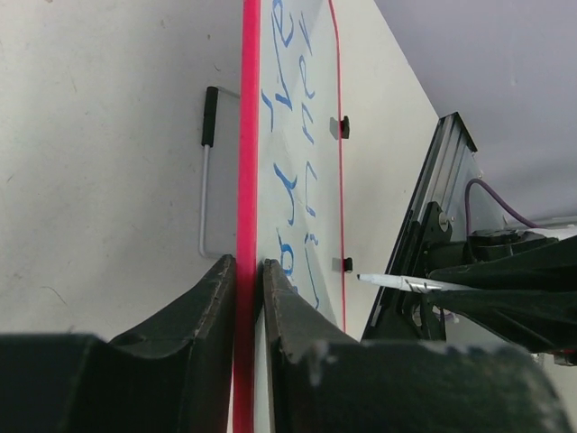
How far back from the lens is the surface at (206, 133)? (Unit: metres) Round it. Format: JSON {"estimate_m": 0.33}
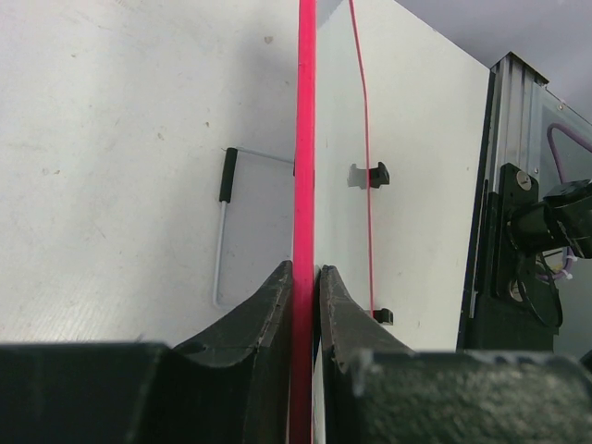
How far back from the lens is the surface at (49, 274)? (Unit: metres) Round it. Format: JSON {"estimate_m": 0.31}
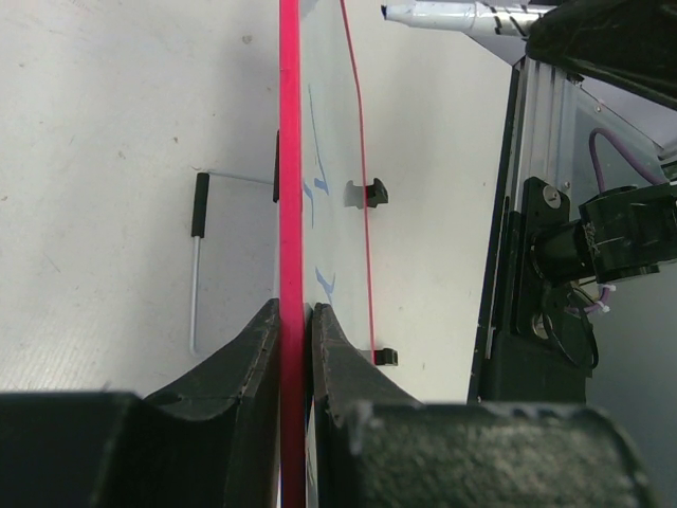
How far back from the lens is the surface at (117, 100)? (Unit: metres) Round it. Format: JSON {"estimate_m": 0.36}
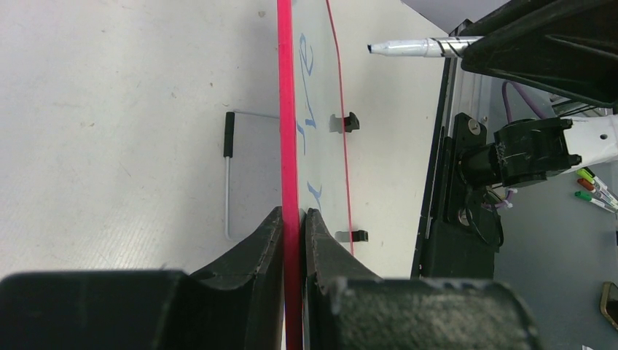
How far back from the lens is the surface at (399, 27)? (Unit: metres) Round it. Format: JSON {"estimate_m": 0.52}
